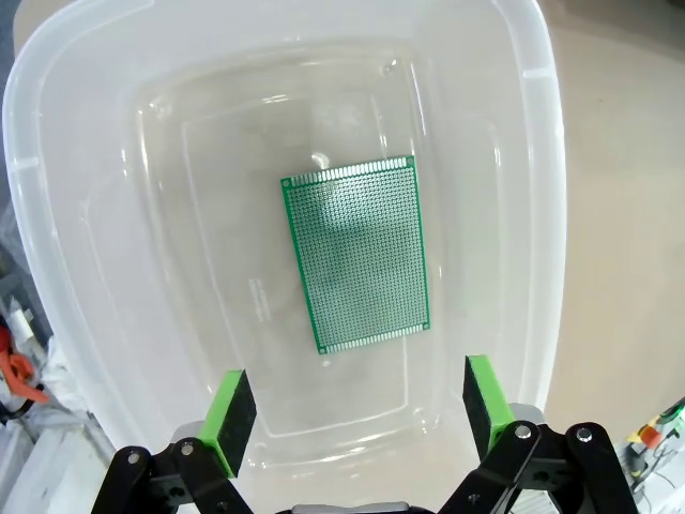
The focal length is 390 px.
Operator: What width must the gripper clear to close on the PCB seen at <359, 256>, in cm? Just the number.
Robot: 8.0
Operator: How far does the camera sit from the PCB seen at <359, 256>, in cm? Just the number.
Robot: 24.2
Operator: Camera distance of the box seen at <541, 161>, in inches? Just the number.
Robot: 5.5
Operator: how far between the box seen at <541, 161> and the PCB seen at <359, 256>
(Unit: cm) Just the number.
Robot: 12.9
